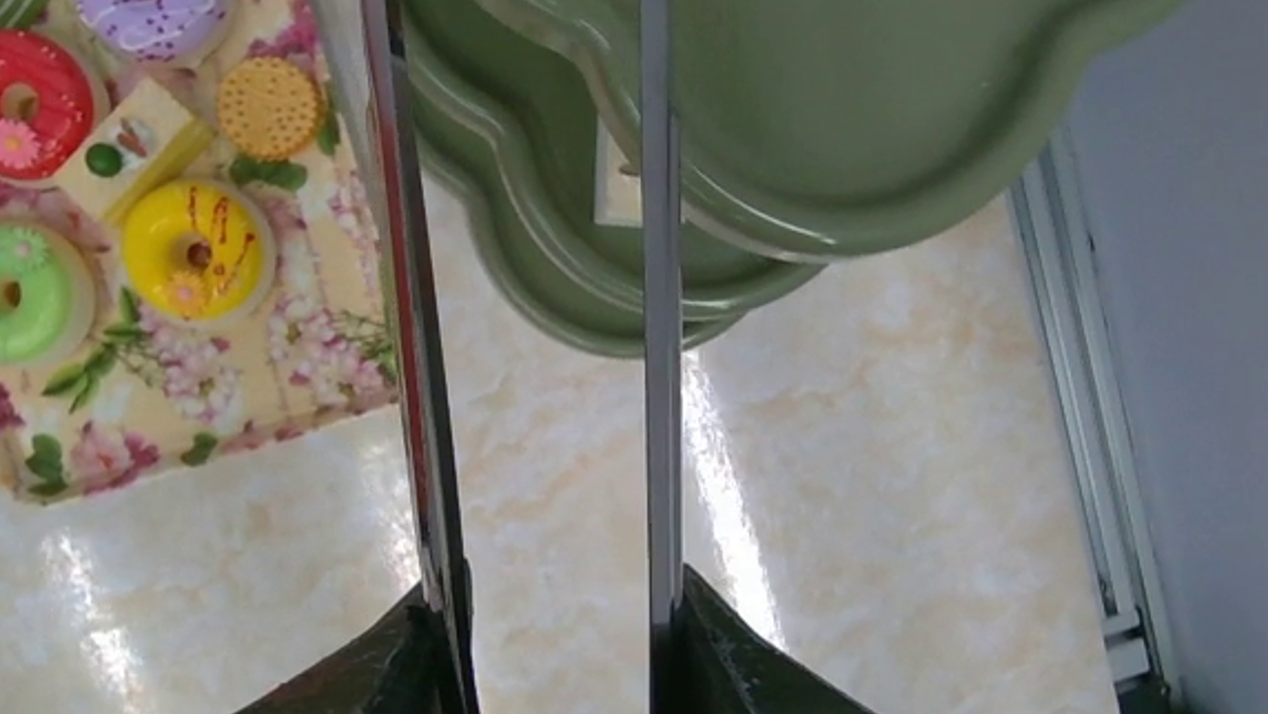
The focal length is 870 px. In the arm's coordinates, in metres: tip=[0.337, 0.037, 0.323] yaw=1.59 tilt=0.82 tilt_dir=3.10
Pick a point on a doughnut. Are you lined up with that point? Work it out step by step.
Doughnut: at (9, 284)
Spot straight below the gripper: (536, 462)
Offset right in the picture ≈ -0.247 m
Offset up in the picture ≈ 0.086 m
Picture right, in the arm's axes = (cos(yaw), sin(yaw)) = (cos(1.59), sin(1.59)) = (-0.019, 1.000)
Picture up, in the arm's axes = (-sin(yaw), cos(yaw)) = (-1.000, -0.019)
Move = offset right × picture right + offset up × picture up = -0.247 × (-0.019, 1.000) + 0.086 × (-1.000, -0.019) = (-0.081, -0.249) m
Target = tip + move = (0.337, 0.037) + (-0.081, -0.249) = (0.256, -0.212) m
Length of the move = √((-0.081)² + (-0.249)²) = 0.262 m
Lined up (within 0.02 m)? 0.262 ≥ 0.02, so no
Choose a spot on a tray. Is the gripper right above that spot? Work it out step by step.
Tray: at (872, 74)
Spot straight below the gripper: (536, 462)
Offset right in the picture ≈ 0.073 m
Offset up in the picture ≈ 0.107 m
Picture right, in the arm's axes = (cos(yaw), sin(yaw)) = (cos(1.59), sin(1.59)) = (-0.019, 1.000)
Picture up, in the arm's axes = (-sin(yaw), cos(yaw)) = (-1.000, -0.019)
Move = offset right × picture right + offset up × picture up = 0.073 × (-0.019, 1.000) + 0.107 × (-1.000, -0.019) = (-0.108, 0.071) m
Target = tip + move = (0.337, 0.037) + (-0.108, 0.071) = (0.229, 0.108) m
Length of the move = √((-0.108)² + 0.071²) = 0.129 m
Lined up (within 0.02 m)? 0.129 ≥ 0.02, so no
